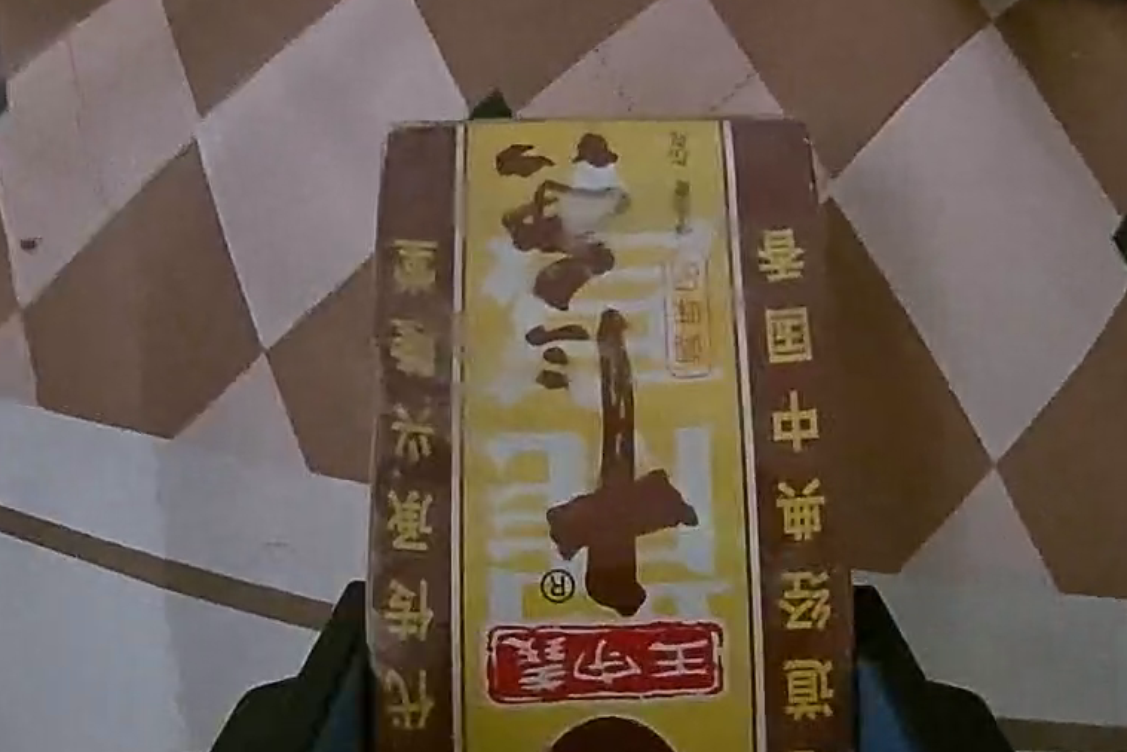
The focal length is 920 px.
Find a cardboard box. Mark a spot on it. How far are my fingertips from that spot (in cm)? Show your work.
Where the fingertips would meet: at (624, 613), depth: about 12.9 cm
Cardboard box: at (612, 630), depth: about 10.0 cm
Ahead = object depth - fingertip depth = 10.0 - 12.9 = -2.9 cm
Right of the fingertips: about -0.2 cm
Down from the fingertips: about -0.6 cm
Distance = sqrt(ahead^2 + right^2 + down^2) = sqrt((-2.9)^2 + (-0.2)^2 + (-0.6)^2) = 3.0 cm
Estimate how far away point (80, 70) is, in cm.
16.7
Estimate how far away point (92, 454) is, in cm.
14.4
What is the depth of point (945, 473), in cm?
13.2
